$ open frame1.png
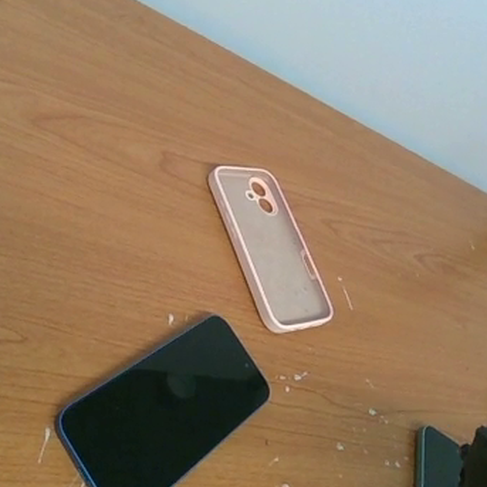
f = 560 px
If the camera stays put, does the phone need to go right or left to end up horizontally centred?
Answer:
Right
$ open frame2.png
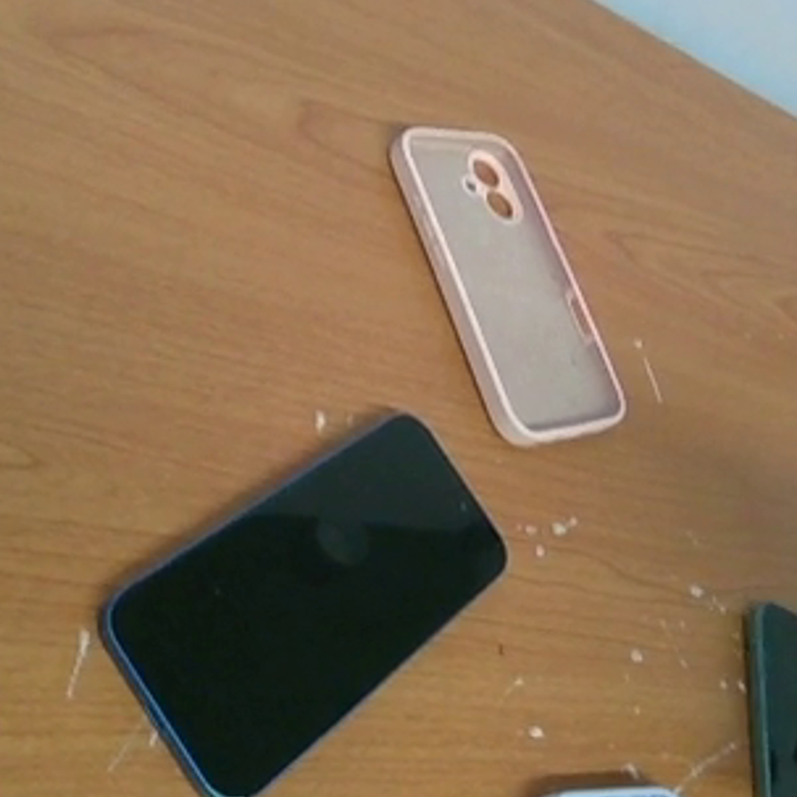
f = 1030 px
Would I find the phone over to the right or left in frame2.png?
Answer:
Left
